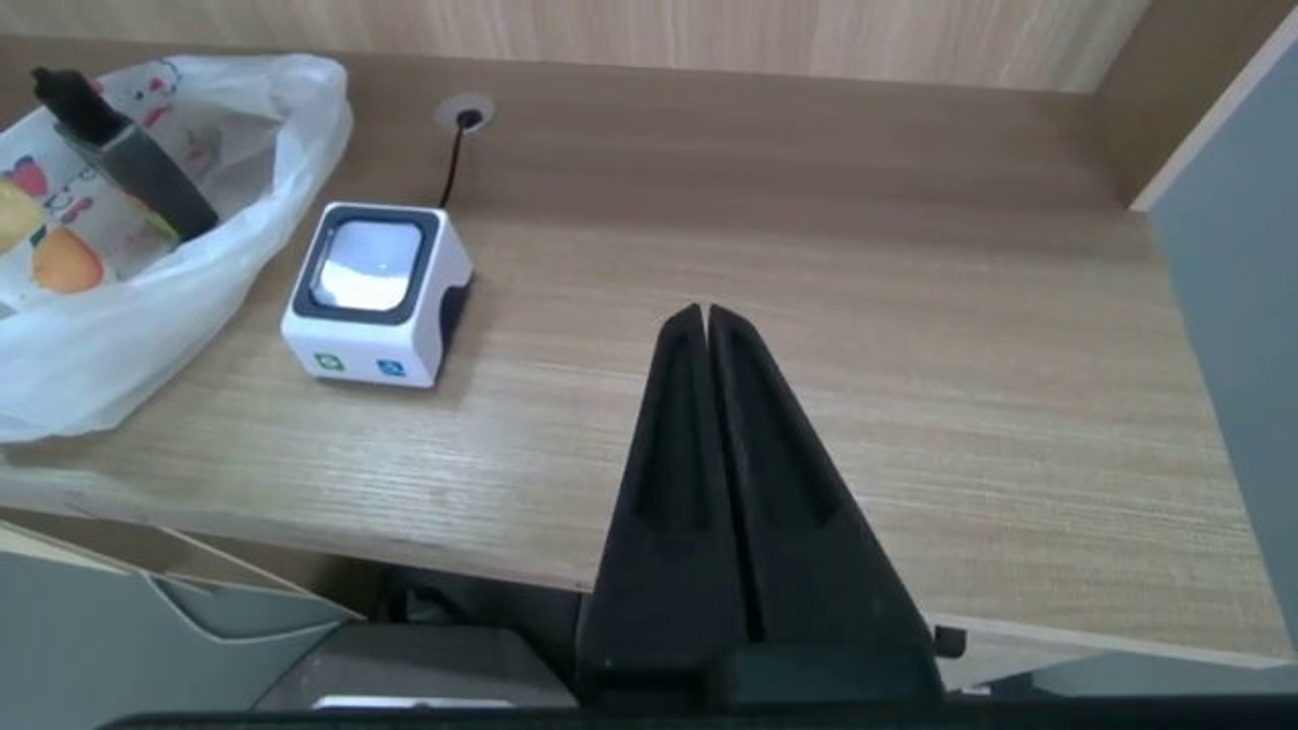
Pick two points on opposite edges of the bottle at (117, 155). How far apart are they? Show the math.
Physical size ~ 4.4 cm
Opposite edges: (102, 173), (141, 129)
Apparent size = sqrt((141 - 102)**2 + (173 - 129)**2) = 59 px
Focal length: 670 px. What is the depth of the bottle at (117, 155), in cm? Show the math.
Depth = focal length * physical size / apparent size = 670 * 4.4 / 59 = 50.0 cm
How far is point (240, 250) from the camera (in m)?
0.477
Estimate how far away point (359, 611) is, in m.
1.057
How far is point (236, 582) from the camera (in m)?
1.093
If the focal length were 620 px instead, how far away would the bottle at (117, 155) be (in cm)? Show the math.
Depth = focal length * physical size / apparent size = 620 * 4.4 / 59 = 46.2 cm
